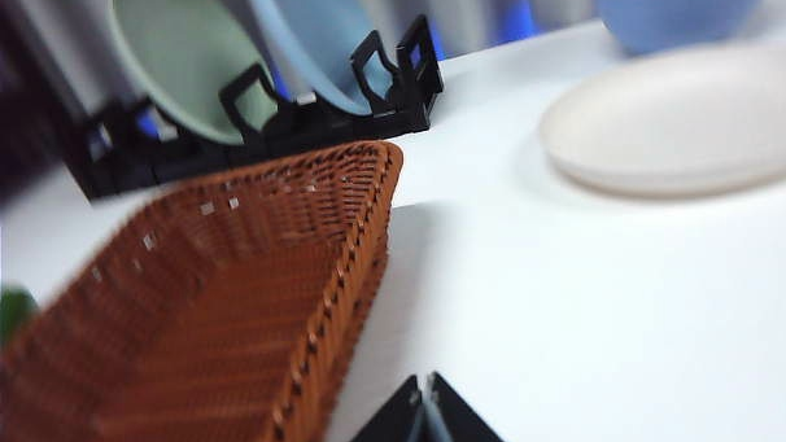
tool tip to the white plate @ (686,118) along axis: 0.328 meters
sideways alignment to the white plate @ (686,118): right 0.187 meters
